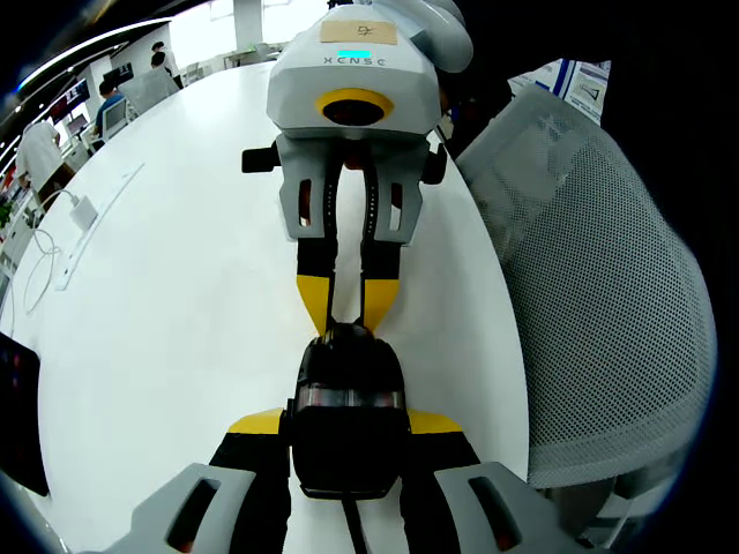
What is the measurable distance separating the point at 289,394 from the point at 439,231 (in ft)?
0.679

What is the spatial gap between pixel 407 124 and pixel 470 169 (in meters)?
0.303

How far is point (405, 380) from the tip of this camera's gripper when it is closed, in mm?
62

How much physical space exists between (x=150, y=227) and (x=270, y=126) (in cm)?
27.5

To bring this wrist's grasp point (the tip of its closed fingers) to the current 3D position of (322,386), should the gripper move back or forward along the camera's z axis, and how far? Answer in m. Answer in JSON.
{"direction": "back", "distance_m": 0.029}

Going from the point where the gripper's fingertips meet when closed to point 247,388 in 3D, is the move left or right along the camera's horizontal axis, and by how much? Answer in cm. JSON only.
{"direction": "left", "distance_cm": 8.3}

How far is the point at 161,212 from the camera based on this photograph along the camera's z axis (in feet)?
0.781

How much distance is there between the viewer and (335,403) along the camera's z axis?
0.081 m

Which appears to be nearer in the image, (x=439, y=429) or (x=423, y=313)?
(x=439, y=429)

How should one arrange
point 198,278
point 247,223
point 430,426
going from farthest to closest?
1. point 247,223
2. point 198,278
3. point 430,426

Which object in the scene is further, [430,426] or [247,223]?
[247,223]

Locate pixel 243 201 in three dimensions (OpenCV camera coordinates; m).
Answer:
(-0.130, -0.103, 0.246)

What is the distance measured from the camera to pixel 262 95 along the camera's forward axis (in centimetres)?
47.7

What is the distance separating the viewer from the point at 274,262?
20.8cm

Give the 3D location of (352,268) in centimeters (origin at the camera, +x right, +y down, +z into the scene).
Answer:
(-0.4, -2.0, 21.0)

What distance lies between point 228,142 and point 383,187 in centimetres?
36.6

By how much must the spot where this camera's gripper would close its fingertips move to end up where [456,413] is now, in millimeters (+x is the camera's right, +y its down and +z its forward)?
(71, 33, 41)

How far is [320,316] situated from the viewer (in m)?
0.161

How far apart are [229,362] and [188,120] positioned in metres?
0.673

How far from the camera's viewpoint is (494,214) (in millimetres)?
275

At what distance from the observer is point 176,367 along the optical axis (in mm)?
155

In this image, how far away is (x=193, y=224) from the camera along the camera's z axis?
0.227 metres

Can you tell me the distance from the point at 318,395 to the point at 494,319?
17.9 cm

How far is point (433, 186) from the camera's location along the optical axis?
27.8 centimetres

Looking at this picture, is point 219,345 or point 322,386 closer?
point 322,386

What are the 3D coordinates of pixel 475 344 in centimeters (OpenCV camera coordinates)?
(9.8, 4.4, 18.4)

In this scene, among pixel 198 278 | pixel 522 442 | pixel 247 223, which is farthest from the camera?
pixel 247 223
